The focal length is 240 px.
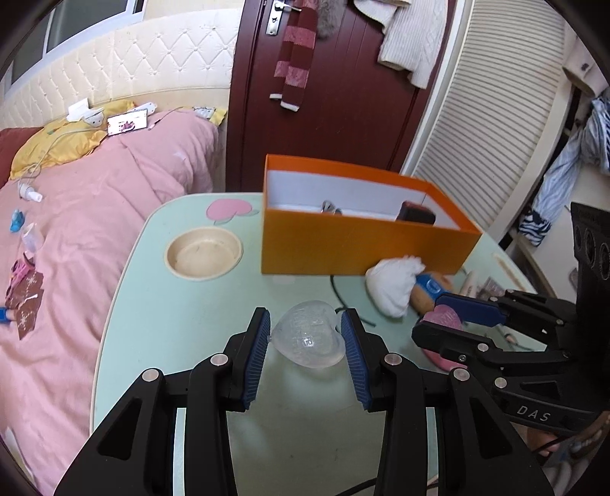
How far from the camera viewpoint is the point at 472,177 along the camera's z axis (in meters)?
0.625

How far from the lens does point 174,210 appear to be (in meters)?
0.258

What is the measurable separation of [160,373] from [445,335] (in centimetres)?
14.3

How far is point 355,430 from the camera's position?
11.7 centimetres

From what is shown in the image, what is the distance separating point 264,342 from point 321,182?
22.4 cm

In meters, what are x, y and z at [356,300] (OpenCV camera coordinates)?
(0.047, 0.039, 0.201)

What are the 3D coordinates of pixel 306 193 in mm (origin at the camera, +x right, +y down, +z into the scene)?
(4, -79, 288)

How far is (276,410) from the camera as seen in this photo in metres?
0.123

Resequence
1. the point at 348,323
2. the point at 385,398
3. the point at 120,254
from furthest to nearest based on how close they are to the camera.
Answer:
the point at 120,254, the point at 348,323, the point at 385,398

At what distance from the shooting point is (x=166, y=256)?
0.656 feet

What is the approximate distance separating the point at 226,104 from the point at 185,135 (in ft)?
1.056

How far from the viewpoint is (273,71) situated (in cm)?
64.9

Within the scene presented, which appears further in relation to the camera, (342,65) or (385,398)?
(342,65)

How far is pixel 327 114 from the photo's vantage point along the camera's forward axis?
0.803m

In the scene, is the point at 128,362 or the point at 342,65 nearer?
the point at 128,362

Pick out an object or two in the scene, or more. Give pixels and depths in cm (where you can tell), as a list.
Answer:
- pink bed (69, 229)
- clear heart-shaped case (308, 337)
- mint-green table (183, 320): 15.7 cm
- beige round dish (204, 253): 22.8 cm

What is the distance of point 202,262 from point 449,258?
0.265 m

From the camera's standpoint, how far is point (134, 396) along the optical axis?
0.166 ft
